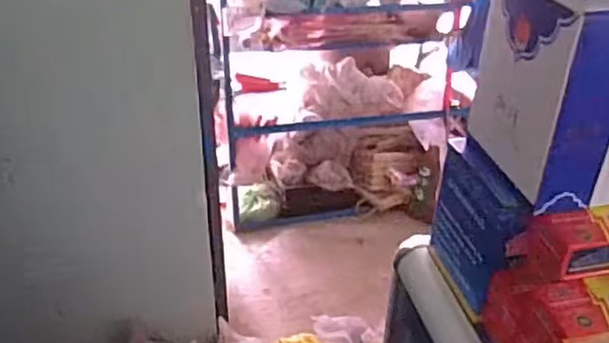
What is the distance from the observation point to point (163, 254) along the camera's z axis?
6.203 feet

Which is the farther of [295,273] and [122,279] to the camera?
[295,273]

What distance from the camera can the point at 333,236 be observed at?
2584 millimetres

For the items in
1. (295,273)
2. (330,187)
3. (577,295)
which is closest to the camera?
(577,295)

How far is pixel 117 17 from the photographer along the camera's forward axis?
1775 mm

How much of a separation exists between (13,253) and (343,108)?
58.01 inches

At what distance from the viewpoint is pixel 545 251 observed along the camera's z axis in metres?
0.504

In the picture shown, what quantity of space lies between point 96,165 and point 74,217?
0.157m

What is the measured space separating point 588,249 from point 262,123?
2000 millimetres

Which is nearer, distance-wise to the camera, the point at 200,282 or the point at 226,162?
the point at 200,282

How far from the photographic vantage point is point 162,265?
1883 mm

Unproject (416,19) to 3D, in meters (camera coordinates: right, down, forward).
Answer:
(0.449, -0.600, 2.665)

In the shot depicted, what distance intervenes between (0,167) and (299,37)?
1.281m

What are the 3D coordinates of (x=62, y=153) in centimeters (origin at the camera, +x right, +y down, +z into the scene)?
(-63.9, -4.5, 187.4)

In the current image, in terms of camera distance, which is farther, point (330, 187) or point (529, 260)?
point (330, 187)

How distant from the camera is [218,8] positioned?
88.06 inches

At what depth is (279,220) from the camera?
2803 millimetres

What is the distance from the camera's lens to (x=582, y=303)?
474 millimetres

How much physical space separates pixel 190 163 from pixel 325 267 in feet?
2.495

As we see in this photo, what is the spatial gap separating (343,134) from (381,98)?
10.08 inches

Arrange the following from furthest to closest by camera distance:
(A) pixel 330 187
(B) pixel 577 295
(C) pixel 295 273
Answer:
(A) pixel 330 187 → (C) pixel 295 273 → (B) pixel 577 295

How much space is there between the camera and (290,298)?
239.1 centimetres

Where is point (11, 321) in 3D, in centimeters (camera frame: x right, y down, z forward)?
(-74.4, 38.8, 177.9)
